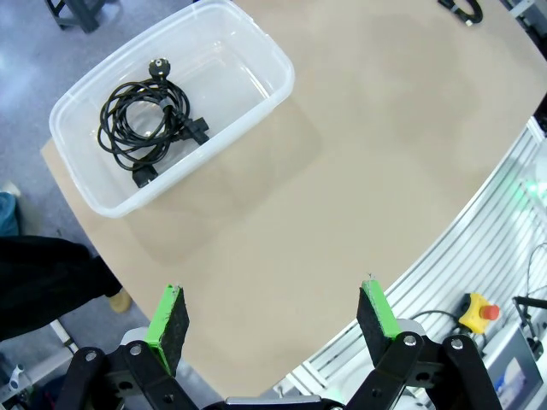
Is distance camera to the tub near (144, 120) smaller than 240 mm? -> no
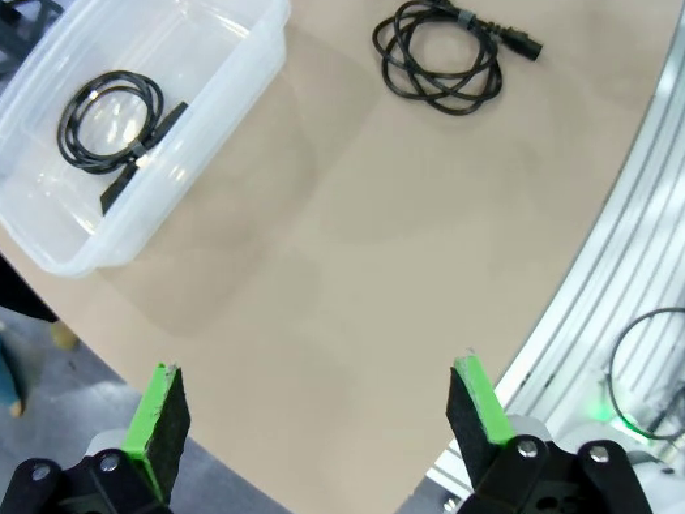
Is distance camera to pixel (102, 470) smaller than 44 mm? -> no
